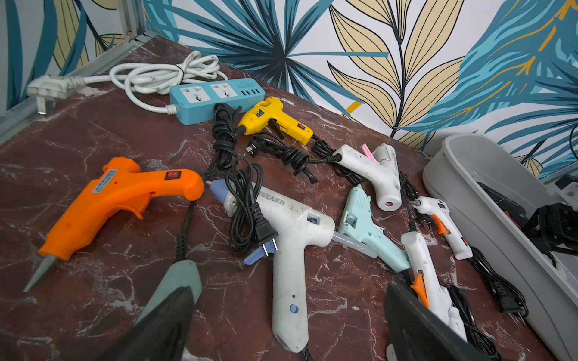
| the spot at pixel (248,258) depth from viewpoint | 21.9 centimeters |
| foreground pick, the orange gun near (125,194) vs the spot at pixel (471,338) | the orange gun near (125,194) |
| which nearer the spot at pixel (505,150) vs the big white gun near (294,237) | the big white gun near (294,237) |
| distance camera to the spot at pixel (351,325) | 23.9 centimeters |
